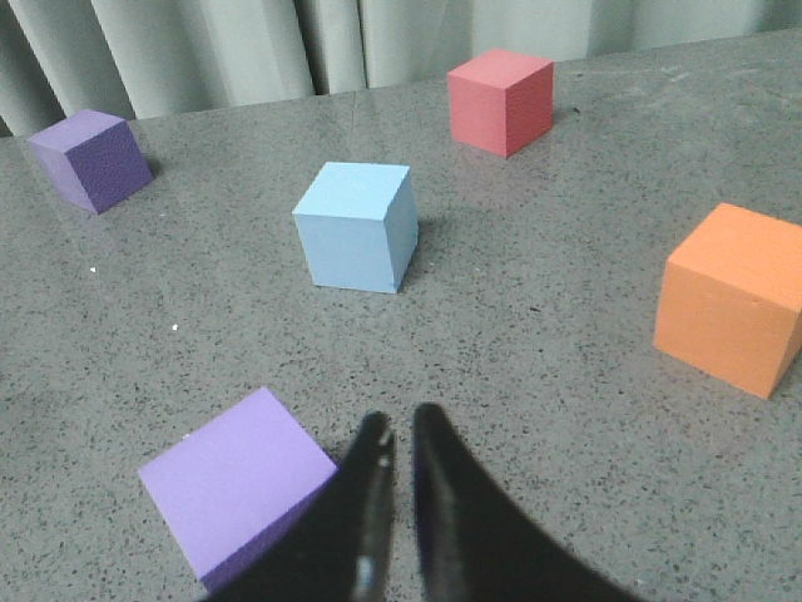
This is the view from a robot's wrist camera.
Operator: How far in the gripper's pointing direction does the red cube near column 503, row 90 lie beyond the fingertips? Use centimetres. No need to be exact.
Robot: 40 cm.
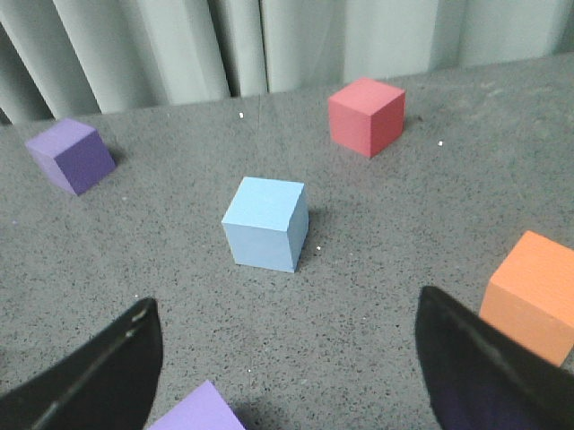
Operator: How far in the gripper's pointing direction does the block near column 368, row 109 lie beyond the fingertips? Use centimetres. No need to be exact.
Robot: 38 cm.
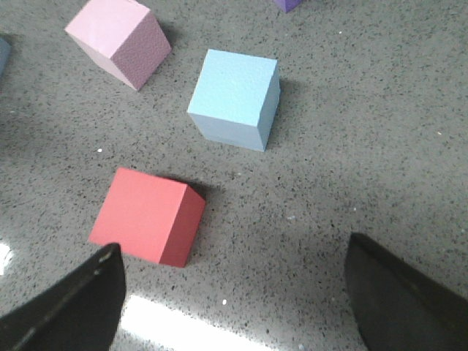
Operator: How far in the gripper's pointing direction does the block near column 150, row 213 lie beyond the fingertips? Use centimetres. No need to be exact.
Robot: 14 cm.
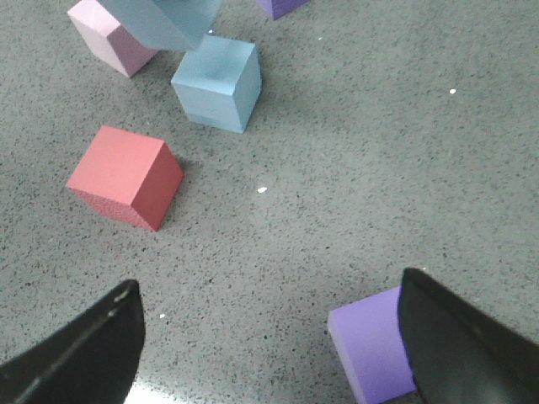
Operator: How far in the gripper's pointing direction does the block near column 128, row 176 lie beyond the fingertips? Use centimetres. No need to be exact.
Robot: 22 cm.
